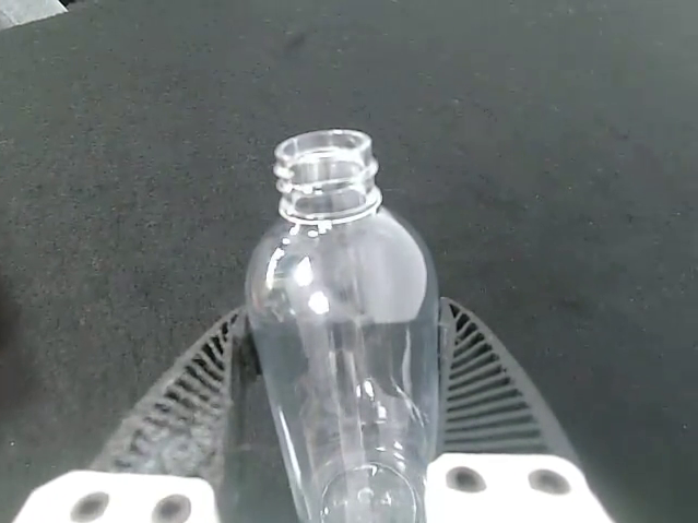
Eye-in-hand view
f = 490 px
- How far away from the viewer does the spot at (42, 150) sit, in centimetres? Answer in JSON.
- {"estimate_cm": 31.1}
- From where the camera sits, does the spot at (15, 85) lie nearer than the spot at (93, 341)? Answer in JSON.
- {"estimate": false}
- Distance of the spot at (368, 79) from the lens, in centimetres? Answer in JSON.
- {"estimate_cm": 31.8}
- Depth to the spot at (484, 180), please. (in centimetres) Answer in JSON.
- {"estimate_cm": 27.9}
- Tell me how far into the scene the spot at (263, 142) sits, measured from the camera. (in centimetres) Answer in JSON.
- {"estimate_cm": 30.1}
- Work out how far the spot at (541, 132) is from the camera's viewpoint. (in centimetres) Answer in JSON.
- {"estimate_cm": 29.1}
